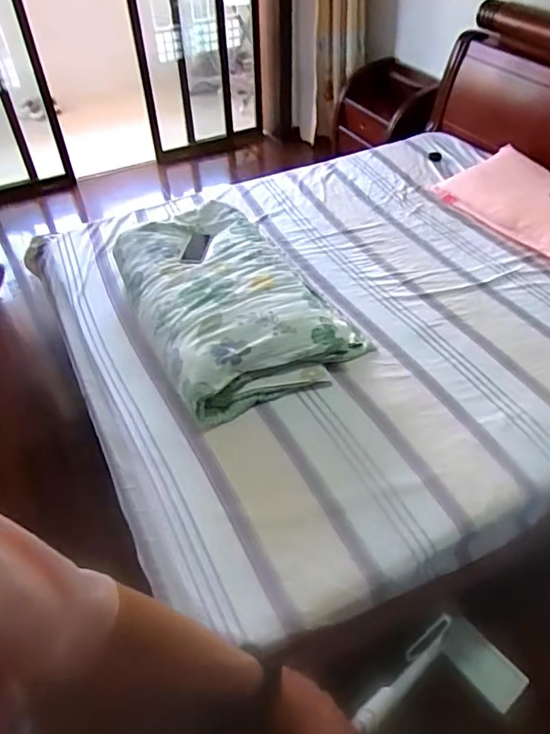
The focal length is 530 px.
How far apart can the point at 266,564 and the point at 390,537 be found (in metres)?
0.287

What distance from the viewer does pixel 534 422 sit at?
54.13 inches

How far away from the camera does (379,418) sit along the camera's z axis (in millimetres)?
1399

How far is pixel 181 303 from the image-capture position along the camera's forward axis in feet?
4.970

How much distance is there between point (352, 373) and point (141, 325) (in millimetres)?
637

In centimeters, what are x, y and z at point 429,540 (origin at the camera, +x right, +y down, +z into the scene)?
(34.7, 38.8, 119.0)

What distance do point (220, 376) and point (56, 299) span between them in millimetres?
944

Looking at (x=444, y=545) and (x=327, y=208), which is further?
(x=327, y=208)

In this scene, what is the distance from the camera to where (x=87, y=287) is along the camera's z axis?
191.8cm

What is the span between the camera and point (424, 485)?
4.134ft

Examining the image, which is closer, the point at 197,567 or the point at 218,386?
the point at 197,567

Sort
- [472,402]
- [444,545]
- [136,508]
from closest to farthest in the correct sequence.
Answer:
[444,545], [136,508], [472,402]

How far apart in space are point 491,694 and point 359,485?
1.875 feet

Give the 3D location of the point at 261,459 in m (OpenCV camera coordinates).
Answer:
(-0.035, 0.232, 1.333)

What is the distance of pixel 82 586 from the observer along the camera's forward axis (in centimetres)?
38.5

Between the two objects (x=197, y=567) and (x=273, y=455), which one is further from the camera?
(x=273, y=455)

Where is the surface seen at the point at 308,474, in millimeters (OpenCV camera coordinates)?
(81, 266, 1310)

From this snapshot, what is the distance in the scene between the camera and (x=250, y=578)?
1.167 meters

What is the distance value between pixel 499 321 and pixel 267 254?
2.453 ft

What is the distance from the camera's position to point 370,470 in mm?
1297

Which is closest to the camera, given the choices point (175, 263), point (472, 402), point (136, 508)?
point (136, 508)

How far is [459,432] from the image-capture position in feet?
4.425

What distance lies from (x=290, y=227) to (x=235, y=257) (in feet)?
1.658
